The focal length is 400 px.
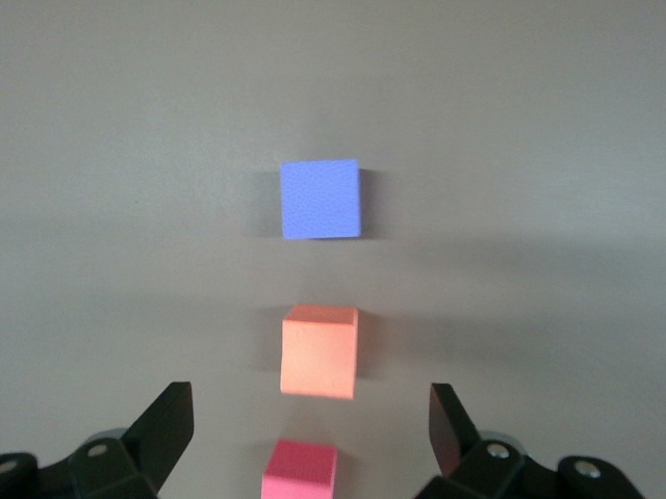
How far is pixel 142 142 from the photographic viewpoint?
1.261 ft

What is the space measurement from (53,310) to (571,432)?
0.53 metres

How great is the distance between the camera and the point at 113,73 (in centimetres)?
37.9

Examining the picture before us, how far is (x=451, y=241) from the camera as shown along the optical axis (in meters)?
0.37

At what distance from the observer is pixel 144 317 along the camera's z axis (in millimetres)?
404

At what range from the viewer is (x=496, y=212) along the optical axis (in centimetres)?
36.4

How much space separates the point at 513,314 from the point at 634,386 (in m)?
0.13

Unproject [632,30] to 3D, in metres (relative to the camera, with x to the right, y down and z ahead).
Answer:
(0.249, -0.188, 0.337)

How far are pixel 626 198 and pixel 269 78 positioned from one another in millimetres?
337

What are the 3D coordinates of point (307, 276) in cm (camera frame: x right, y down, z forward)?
(-2.7, 2.1, 38.6)

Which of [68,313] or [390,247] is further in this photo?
[68,313]

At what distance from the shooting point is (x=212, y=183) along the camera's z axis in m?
0.38

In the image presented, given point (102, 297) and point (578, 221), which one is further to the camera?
point (102, 297)

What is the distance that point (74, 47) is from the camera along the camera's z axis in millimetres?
379

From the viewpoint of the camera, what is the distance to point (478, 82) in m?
0.35

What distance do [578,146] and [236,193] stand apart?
1.019 ft

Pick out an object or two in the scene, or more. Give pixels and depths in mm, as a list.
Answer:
- purple-blue cube (321, 198): 317 mm
- orange block (318, 350): 331 mm
- pinkish-red cube (301, 470): 365 mm
